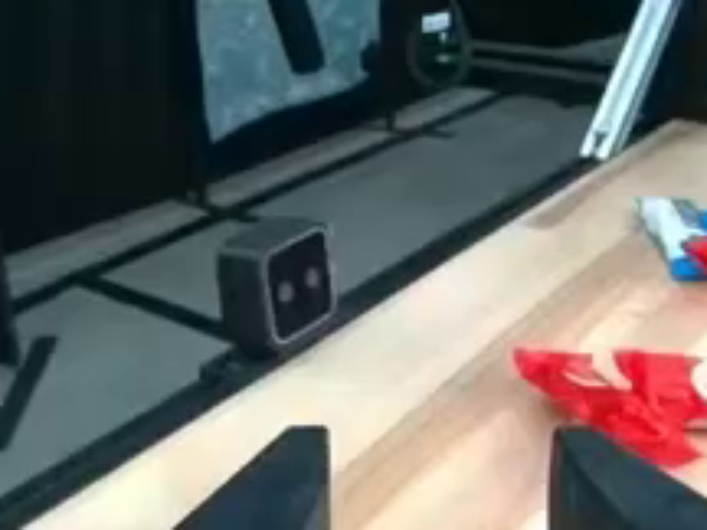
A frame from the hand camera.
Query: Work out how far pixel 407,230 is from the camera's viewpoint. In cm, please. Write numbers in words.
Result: Two hundred sixty-one centimetres.
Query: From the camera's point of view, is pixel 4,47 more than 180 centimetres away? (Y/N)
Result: Y.
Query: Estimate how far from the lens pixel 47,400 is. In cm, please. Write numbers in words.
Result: One hundred ninety-four centimetres.
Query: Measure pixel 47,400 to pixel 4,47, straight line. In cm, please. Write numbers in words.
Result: Seventy-nine centimetres.
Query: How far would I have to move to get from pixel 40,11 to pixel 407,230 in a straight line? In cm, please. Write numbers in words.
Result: Ninety-seven centimetres.
